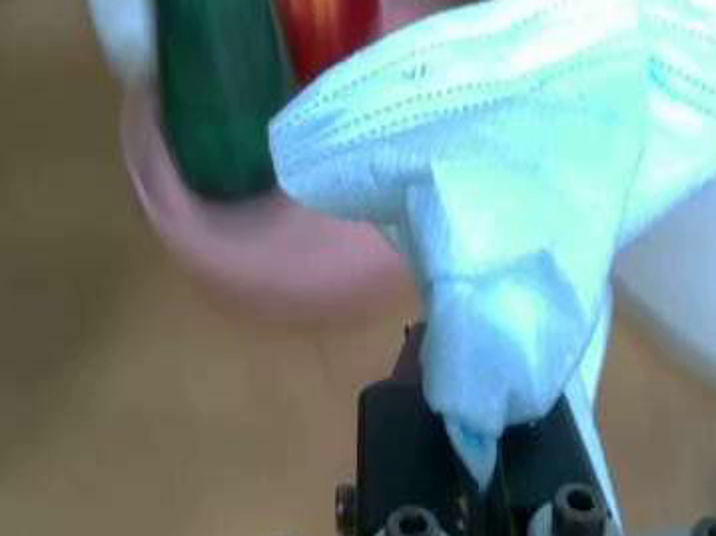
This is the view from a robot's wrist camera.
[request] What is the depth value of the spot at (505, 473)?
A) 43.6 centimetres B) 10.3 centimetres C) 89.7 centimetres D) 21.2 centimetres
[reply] B
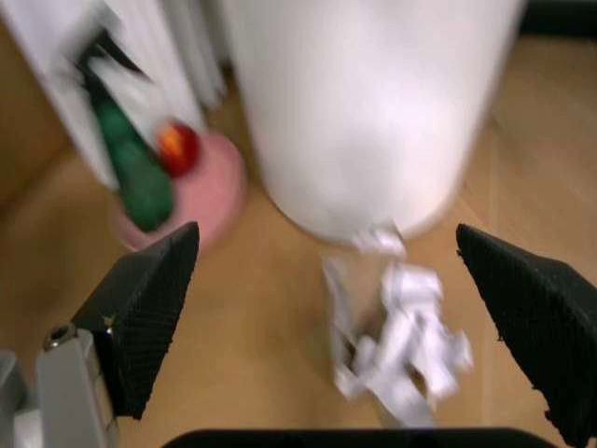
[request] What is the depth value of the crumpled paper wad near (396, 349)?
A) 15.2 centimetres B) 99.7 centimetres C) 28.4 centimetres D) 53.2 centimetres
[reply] C
